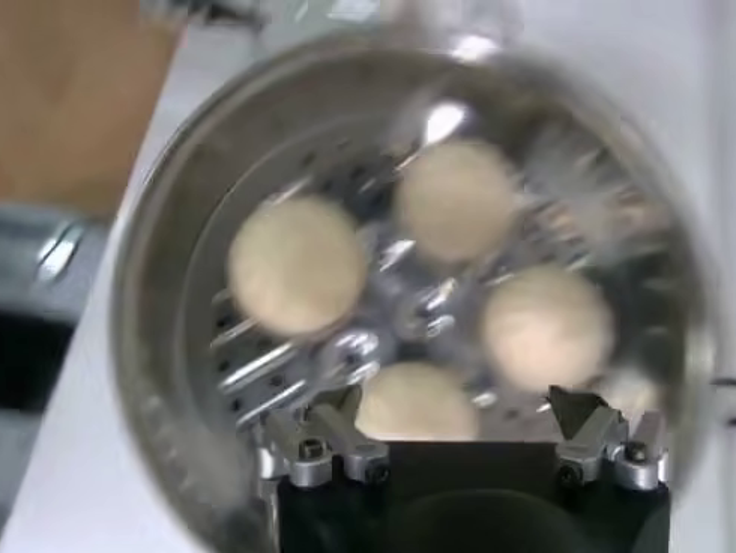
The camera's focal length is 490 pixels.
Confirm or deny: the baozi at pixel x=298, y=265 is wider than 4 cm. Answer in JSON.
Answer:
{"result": true}
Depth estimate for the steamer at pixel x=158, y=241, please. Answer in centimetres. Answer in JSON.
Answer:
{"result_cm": 23.5}
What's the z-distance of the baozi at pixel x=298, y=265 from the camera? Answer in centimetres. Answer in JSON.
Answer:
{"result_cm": 26.3}
